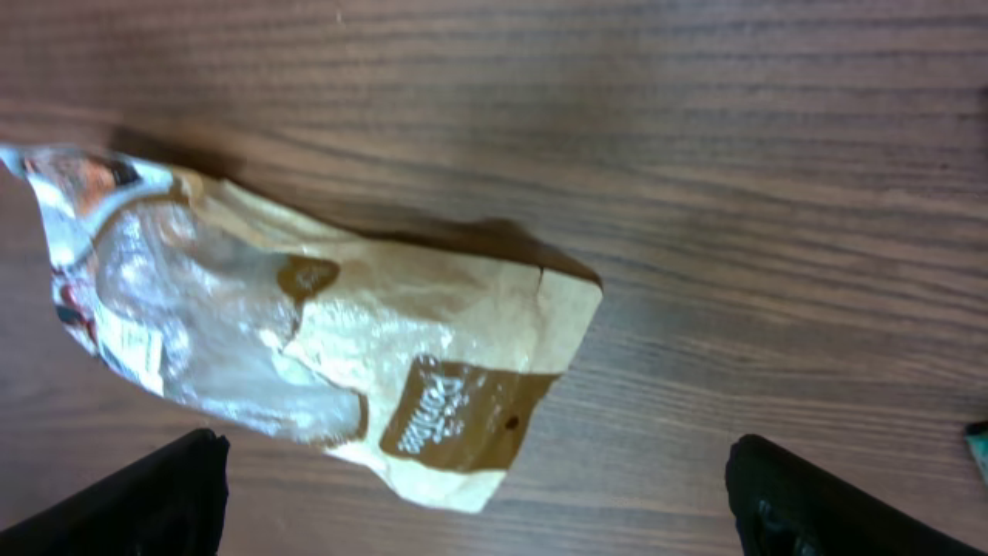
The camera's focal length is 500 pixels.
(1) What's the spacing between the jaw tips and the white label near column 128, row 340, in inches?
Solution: Approximately 7.5 inches
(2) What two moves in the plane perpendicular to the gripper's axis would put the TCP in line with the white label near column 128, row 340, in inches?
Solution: Left 6.0 inches; down 1.6 inches
